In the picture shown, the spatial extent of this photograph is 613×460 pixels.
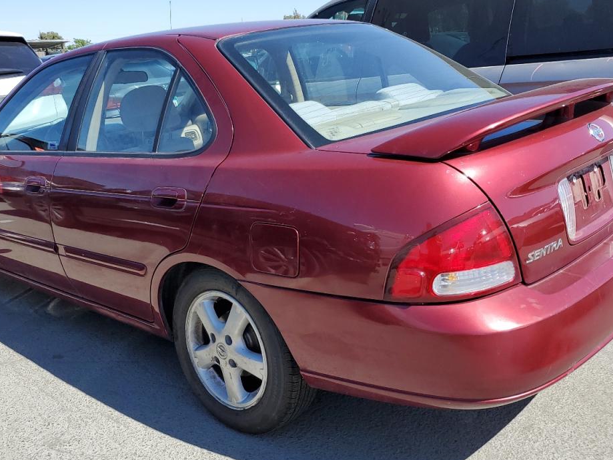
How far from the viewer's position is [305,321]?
2.15 m

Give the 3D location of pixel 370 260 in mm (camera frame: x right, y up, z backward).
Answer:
(189, -89, -1947)

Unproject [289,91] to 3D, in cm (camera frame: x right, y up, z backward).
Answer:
(-7, 54, -255)

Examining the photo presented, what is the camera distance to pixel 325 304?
81.6 inches

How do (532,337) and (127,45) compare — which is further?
(127,45)

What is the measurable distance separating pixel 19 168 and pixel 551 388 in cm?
279

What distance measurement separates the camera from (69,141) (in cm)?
316

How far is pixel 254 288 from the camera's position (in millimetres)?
2255

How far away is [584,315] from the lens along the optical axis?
206 centimetres

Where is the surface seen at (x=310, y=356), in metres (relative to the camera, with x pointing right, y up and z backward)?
(0.01, -0.42, -2.19)

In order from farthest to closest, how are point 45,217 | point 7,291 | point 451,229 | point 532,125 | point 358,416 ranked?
1. point 7,291
2. point 45,217
3. point 358,416
4. point 532,125
5. point 451,229

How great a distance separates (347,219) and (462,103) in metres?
0.99

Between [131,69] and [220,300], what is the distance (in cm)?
122

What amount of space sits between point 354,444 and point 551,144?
1.30m

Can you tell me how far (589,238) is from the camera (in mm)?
2239

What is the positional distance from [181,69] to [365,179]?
3.60ft

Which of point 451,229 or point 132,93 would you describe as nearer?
point 451,229

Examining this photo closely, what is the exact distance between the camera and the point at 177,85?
271 centimetres

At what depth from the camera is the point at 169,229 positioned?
253 cm

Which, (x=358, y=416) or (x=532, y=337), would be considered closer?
(x=532, y=337)

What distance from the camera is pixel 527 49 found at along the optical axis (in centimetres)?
424

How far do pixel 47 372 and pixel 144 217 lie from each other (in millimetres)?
1148

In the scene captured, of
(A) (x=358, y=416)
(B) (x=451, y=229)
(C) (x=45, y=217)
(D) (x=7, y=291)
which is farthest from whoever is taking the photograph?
(D) (x=7, y=291)
